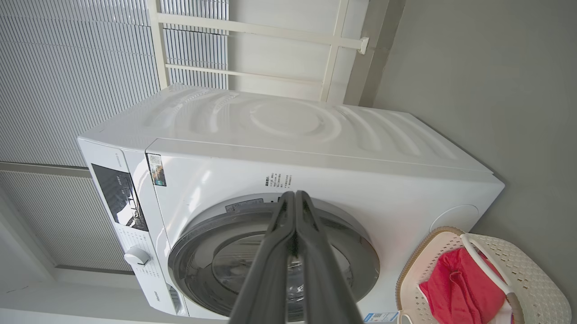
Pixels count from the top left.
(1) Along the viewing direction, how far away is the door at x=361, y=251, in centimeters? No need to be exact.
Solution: about 45 cm
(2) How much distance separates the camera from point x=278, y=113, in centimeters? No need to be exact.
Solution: about 67 cm
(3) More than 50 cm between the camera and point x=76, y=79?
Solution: yes
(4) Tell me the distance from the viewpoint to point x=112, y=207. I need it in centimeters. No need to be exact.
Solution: about 46 cm
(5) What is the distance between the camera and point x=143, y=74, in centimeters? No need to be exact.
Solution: about 117 cm
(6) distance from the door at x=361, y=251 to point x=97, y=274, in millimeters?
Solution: about 2529 mm
